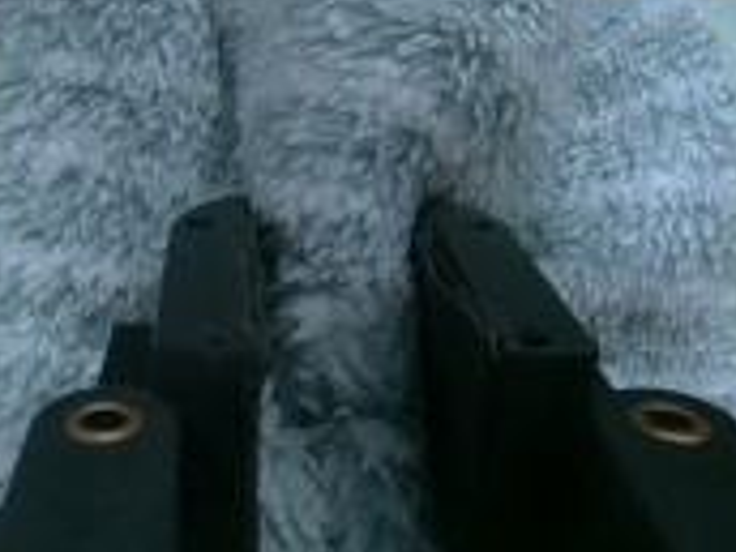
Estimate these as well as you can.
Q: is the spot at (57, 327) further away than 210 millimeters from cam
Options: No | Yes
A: No
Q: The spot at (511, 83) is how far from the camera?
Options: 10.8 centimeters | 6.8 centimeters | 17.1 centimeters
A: 10.8 centimeters
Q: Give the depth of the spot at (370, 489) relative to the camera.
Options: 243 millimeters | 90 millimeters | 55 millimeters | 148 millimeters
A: 90 millimeters
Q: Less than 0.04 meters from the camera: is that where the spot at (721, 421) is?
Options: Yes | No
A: No
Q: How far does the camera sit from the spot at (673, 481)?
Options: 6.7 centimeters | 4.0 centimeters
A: 6.7 centimeters
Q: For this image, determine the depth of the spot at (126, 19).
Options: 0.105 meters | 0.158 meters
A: 0.105 meters
